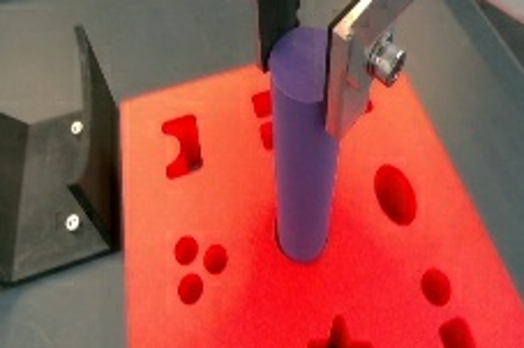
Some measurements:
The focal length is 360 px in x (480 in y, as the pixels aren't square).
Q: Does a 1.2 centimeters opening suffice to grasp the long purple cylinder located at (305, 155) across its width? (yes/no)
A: no
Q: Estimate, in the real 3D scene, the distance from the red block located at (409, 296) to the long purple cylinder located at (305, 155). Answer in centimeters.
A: Just about 10.7 centimeters.
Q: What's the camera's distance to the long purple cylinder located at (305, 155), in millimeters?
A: 164 millimeters, roughly.
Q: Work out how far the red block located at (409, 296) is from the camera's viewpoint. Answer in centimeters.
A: Around 21.8 centimeters.
